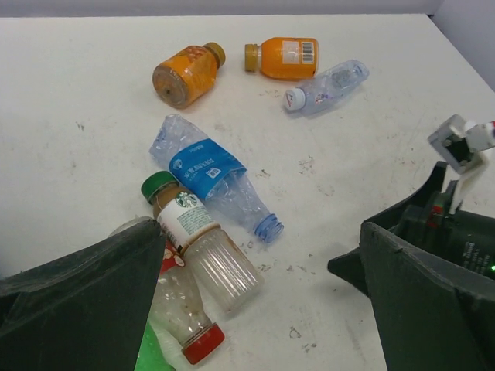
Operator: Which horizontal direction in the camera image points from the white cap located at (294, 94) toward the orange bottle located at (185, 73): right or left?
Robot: left
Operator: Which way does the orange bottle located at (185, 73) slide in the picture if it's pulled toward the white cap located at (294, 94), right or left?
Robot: right
